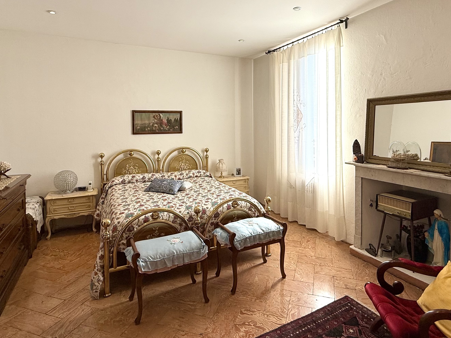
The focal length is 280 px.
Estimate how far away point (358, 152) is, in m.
3.224
